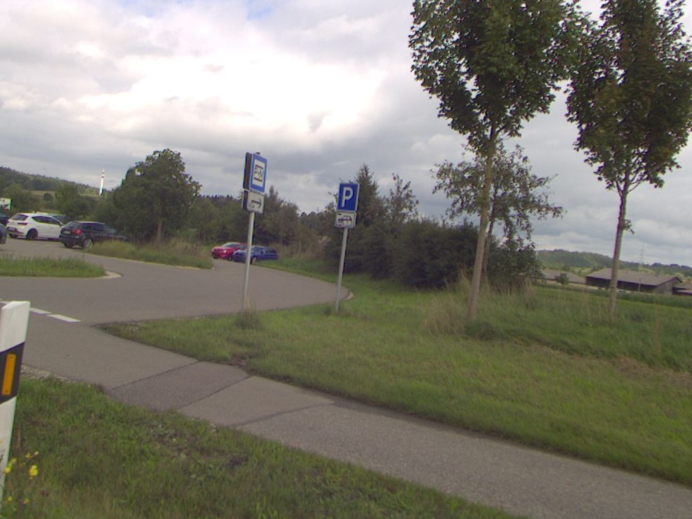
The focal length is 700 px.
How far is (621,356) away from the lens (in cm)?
1138

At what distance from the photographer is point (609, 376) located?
34.1 ft

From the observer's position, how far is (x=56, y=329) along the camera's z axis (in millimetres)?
9761

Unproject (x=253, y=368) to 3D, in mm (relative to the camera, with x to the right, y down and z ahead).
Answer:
(-1245, 1397, 9192)

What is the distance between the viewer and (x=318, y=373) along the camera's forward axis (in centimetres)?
903

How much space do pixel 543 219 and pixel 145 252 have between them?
58.5 ft

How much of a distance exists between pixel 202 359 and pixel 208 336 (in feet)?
4.18

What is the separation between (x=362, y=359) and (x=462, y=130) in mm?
4916

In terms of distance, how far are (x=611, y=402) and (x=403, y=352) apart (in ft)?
9.14

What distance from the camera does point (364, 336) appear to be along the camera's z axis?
11826 millimetres

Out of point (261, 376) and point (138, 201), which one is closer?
point (261, 376)

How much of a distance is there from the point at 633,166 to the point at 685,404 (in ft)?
25.0

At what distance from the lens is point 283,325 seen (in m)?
12.5

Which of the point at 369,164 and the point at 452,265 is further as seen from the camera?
the point at 369,164

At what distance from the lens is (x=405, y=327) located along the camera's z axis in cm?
1333

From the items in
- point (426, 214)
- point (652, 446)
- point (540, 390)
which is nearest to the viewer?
point (652, 446)

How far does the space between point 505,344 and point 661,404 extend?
9.78 feet

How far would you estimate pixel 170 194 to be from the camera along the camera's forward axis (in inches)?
1321

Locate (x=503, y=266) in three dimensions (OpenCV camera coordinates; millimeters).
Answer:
(4847, 195, 22302)

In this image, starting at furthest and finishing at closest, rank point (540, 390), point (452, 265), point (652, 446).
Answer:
1. point (452, 265)
2. point (540, 390)
3. point (652, 446)

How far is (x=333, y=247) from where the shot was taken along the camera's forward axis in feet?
132

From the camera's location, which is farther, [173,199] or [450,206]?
[173,199]

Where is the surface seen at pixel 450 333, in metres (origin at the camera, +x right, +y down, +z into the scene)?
(1.76, 1.22, 12.19)
